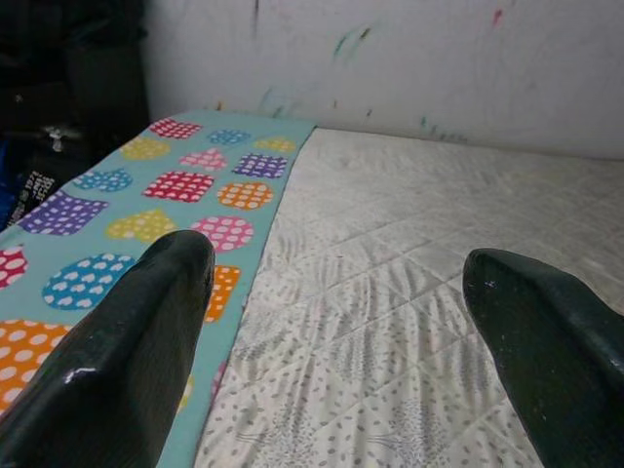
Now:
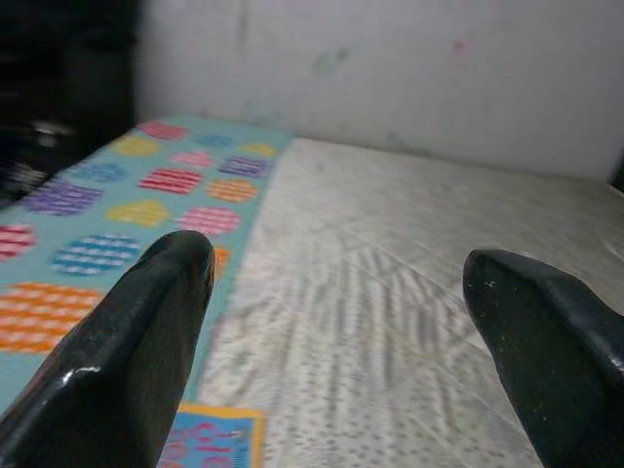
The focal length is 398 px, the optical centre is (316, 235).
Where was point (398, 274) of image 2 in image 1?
[435, 295]
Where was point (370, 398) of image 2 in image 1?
out of view
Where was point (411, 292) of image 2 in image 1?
[453, 319]
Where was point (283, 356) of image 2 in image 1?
[298, 413]
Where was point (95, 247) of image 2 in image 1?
[90, 272]
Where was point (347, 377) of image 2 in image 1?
[376, 443]
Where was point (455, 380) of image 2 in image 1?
[513, 446]
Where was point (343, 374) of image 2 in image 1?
[371, 438]
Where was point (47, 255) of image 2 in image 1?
[37, 285]
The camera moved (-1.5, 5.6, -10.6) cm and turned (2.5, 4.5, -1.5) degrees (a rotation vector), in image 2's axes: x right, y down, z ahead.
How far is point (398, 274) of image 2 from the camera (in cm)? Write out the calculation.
Same point in image 1: (435, 295)
Lens distortion: small
With the camera's turn undone = (435, 295) rotated by (-2.5, -4.5, 1.5) degrees = (401, 314)
Shift in y = 314 - 274 = 40 px
Pixels from centre = 314 - 235 = 79 px
Depth = (focal length * move down - pixels from centre * move ahead) / shift = (398 * 5.6 - 79 * (-10.6)) / 40 = (2228.8 - (-837.4)) / 40 = 3066.2 / 40 = 76.7 cm
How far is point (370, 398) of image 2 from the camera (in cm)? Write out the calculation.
Same point in image 1: out of view, so can't triangulate
Depth: about 50.9 cm
